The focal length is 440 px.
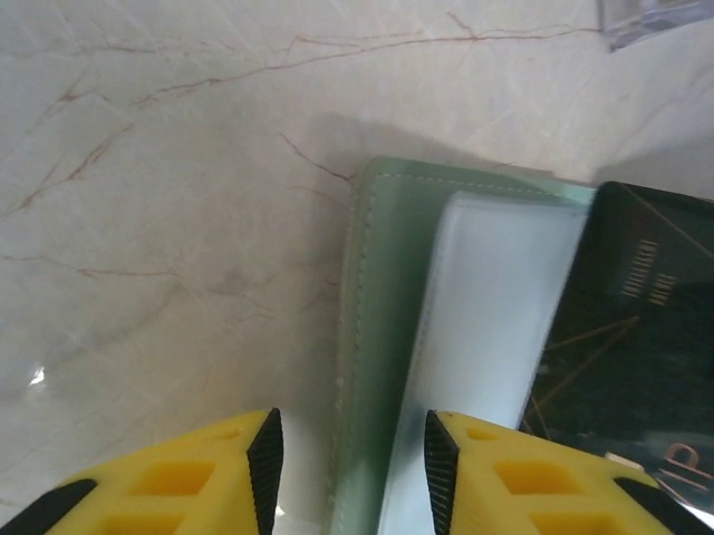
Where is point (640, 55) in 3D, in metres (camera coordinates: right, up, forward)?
(0.072, 0.053, 0.107)

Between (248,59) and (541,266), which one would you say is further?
(541,266)

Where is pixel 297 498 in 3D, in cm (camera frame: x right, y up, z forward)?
(-1.3, -5.7, 10.8)

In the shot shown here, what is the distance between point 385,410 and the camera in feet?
0.339

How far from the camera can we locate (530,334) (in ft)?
0.365

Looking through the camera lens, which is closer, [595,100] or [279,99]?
[279,99]

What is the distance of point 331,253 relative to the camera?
0.093 m

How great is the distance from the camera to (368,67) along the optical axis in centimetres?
8.4

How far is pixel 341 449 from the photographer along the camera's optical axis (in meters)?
0.105

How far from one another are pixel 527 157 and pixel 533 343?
1.85 inches

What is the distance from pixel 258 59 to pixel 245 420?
66 mm

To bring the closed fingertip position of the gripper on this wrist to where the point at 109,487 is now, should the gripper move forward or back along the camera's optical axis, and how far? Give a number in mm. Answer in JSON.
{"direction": "back", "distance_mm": 32}

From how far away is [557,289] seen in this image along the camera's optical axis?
0.111 metres

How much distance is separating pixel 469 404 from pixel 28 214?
0.101 metres

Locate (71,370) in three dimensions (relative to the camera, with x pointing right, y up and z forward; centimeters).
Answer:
(-5.2, -1.9, 8.1)

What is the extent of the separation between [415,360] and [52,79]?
0.278ft

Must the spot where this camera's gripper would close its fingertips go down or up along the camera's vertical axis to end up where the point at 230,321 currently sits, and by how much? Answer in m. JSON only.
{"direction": "up", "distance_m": 0.024}

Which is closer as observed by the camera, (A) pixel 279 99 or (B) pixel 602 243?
(A) pixel 279 99

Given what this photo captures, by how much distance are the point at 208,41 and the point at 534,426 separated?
0.119 m

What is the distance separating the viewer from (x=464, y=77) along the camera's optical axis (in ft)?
0.302

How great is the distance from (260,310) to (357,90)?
0.048 metres

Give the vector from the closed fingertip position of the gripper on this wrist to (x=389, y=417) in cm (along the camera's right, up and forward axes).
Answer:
(0.9, 0.0, 1.1)

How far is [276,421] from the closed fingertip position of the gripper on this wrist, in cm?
1.7

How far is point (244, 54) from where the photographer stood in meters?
0.076

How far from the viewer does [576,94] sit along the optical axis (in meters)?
0.104
